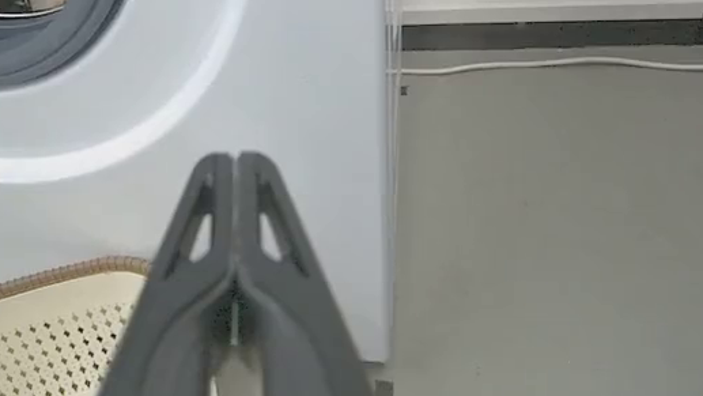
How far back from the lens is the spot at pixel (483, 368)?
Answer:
64.7 cm
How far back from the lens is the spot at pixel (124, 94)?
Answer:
44.2 cm
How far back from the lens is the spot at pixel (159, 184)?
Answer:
47.7 cm
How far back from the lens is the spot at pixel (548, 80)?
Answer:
93.9 cm
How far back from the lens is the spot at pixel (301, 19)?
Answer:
37.0 cm
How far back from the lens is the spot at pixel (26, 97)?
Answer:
45.5 cm
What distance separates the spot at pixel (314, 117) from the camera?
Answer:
41.9 cm
